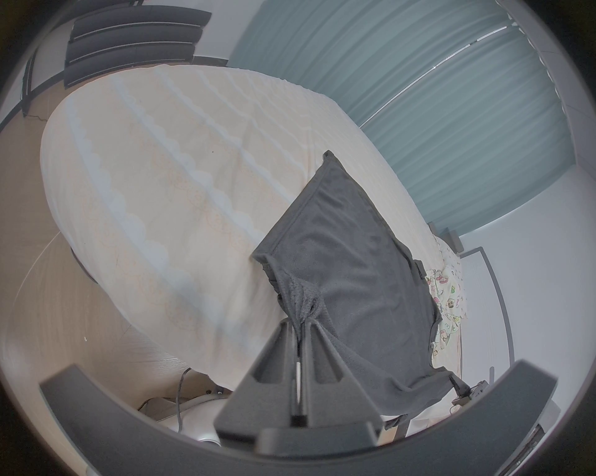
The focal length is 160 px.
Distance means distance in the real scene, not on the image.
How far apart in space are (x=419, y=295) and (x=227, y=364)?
497 millimetres

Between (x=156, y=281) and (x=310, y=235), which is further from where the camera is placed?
(x=310, y=235)

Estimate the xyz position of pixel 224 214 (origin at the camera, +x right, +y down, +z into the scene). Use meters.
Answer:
(-0.068, -0.022, 0.141)

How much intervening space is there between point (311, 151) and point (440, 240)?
167.1 cm

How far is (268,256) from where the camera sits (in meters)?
0.14

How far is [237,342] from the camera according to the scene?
108 millimetres

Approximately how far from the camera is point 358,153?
56.2 cm

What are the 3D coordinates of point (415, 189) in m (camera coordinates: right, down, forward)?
(1.237, -0.508, 1.411)

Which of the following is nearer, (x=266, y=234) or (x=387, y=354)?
(x=266, y=234)

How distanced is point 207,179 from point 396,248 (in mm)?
425

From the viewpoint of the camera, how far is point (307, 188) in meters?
0.22

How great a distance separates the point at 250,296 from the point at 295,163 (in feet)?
0.70

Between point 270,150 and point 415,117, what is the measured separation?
5.292 ft

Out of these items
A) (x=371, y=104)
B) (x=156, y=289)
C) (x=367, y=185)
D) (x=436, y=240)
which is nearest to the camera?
(x=156, y=289)

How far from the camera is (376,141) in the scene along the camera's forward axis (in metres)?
1.28

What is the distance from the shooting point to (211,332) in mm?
101

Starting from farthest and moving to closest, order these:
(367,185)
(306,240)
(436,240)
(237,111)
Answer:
(436,240), (367,185), (237,111), (306,240)

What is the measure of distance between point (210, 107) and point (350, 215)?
0.29 m

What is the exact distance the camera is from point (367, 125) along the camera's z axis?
121.6 centimetres

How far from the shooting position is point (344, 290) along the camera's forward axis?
0.19m

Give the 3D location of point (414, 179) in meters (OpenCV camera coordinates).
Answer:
(1.189, -0.596, 1.352)

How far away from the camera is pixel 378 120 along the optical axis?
3.771 ft
